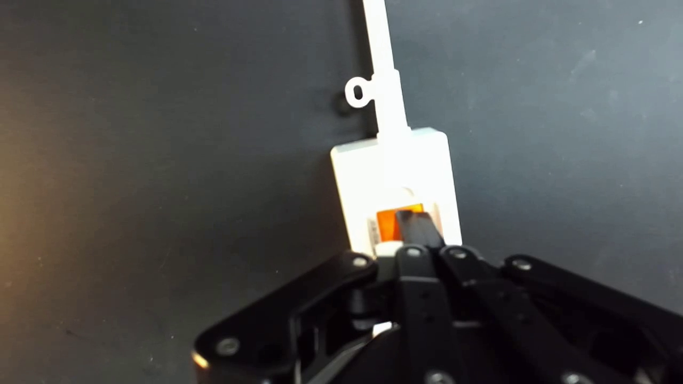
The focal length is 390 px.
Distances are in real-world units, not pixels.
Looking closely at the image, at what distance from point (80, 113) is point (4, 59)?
4.0 cm

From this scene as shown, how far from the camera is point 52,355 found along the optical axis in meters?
0.221

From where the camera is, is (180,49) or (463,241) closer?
(180,49)

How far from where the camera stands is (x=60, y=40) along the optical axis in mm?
185

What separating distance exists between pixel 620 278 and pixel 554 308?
0.161m

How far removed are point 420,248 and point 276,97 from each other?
11.2 cm

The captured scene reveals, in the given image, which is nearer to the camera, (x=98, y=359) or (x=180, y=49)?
(x=180, y=49)

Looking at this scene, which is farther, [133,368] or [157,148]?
[133,368]

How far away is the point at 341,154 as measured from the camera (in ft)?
0.603

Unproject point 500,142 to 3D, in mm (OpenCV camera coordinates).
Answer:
(84, -28, 210)

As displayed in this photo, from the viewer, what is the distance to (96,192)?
202 millimetres

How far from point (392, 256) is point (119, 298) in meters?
0.166

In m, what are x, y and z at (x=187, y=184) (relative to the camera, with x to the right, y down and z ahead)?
(-0.082, -0.005, 0.204)

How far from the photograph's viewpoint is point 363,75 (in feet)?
0.650

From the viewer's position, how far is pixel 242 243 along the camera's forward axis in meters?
0.213

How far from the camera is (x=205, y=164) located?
0.203 meters

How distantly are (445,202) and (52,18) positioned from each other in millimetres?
204

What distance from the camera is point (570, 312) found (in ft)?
0.355

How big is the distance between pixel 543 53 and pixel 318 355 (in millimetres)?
186

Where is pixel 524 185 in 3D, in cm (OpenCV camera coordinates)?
(10.0, -0.4, 21.6)

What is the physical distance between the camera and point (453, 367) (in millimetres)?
71
